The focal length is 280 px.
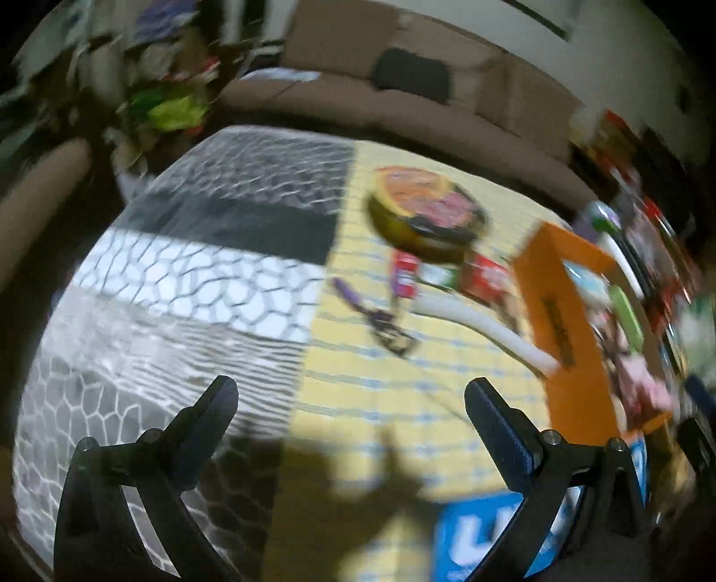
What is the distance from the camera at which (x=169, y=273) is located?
24.8 cm

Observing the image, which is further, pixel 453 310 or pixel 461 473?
pixel 453 310

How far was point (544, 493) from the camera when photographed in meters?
0.04

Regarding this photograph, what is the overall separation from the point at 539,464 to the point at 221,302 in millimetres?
263

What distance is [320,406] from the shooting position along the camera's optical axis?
0.21 m

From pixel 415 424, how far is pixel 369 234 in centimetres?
22.3

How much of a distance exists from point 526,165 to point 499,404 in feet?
3.97

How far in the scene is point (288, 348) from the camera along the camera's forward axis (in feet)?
0.76

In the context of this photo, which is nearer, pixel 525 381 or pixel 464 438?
pixel 464 438

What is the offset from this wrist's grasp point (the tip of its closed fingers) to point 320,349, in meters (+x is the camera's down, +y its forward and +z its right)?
(0.010, 0.105, -0.027)

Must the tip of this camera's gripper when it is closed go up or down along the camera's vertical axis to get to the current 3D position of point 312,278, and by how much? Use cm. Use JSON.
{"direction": "up", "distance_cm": 5.4}

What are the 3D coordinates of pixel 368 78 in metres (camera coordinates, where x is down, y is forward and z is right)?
(-1.097, 1.057, 0.082)

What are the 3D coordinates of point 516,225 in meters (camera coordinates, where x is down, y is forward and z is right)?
(-0.137, 0.444, 0.312)

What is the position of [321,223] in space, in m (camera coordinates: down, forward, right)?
(-0.093, 0.334, -0.038)

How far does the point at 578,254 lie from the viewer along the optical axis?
1.071 feet

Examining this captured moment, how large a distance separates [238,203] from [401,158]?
1.088 ft

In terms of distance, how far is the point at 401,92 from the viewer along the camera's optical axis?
3.124 feet

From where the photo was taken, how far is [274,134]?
1.554 ft

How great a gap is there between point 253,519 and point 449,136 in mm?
1121

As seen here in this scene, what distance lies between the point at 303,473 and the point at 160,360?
15.5cm

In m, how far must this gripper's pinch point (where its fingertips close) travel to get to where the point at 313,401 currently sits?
0.10

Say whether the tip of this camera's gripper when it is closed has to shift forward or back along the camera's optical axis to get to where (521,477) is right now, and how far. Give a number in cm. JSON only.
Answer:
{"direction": "back", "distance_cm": 7.3}

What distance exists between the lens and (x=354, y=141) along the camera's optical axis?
50.6 centimetres

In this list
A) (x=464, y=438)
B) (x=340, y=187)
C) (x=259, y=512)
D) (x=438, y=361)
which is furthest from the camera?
(x=340, y=187)

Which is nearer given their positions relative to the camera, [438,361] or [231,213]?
[438,361]

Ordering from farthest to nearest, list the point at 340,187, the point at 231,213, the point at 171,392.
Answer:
1. the point at 340,187
2. the point at 231,213
3. the point at 171,392

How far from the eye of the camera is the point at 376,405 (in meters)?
0.21
